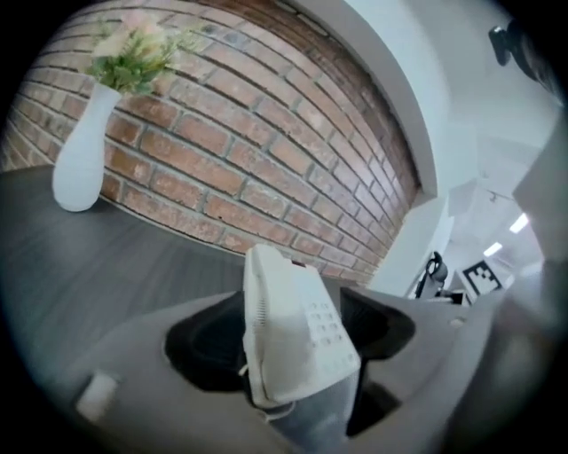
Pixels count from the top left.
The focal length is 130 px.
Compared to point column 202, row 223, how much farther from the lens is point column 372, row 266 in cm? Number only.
39.8
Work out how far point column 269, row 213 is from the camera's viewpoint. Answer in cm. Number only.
32.3
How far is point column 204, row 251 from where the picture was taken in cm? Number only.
25.6
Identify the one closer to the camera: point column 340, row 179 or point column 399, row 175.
point column 340, row 179
